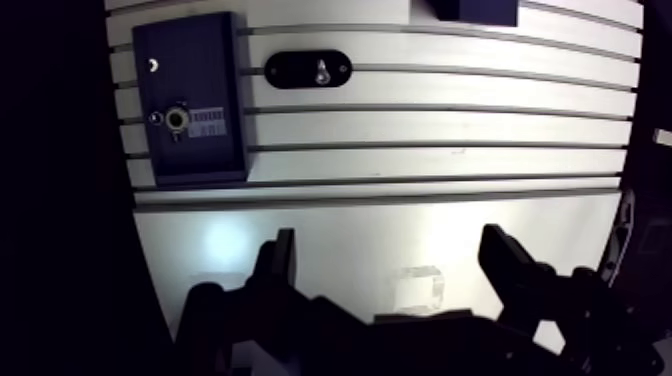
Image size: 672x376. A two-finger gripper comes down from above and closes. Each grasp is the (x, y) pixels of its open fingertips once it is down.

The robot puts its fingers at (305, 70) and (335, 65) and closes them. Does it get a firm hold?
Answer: Yes

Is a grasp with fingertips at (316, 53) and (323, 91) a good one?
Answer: Yes

